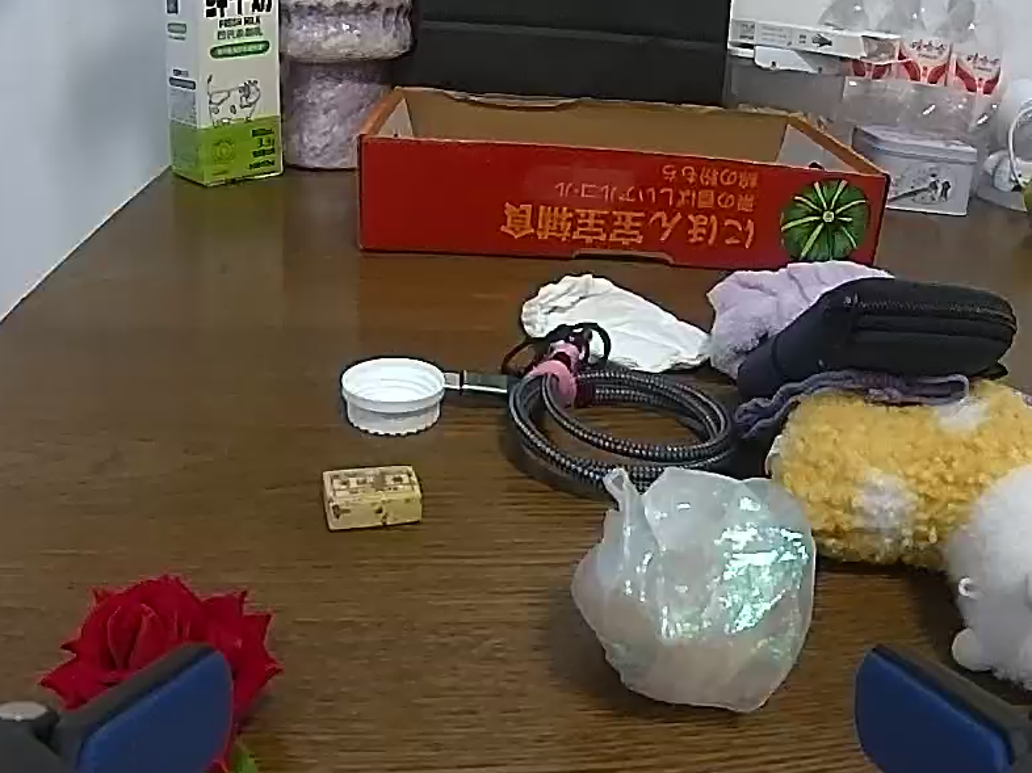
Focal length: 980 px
Input: The yellow-and-white plush toy should sit in the middle of the final image. Trimming is not allowed, only adding canvas: which side, left or right?
Output: Right
Input: Suppose the yellow-and-white plush toy stays put and the white bottle cap at (394,395) gets nudged away from it. Seen from the camera, does the white bottle cap at (394,395) slide left or right?
Output: Left
